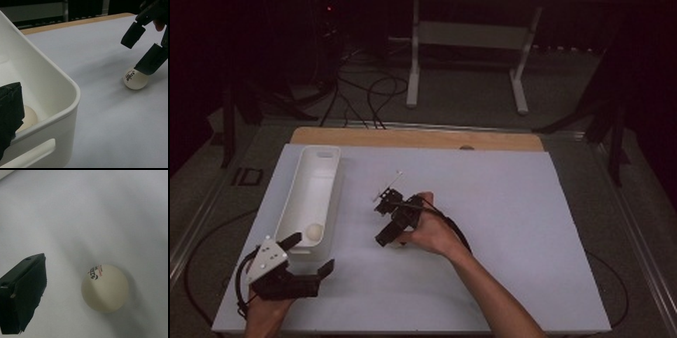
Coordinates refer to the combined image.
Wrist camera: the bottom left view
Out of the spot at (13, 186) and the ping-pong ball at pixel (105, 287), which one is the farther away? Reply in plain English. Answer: The spot at (13, 186).
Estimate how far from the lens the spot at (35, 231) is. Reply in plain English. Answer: Looks like 16.4 cm.
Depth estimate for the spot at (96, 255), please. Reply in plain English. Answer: 15.5 cm.
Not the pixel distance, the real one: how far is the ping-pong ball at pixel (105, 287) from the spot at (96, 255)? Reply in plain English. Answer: It's about 4.9 cm.
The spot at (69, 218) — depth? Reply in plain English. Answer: It's 16.2 cm away.
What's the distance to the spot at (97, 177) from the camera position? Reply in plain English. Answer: Approximately 16.3 cm.
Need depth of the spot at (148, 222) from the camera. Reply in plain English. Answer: 15.3 cm, roughly.
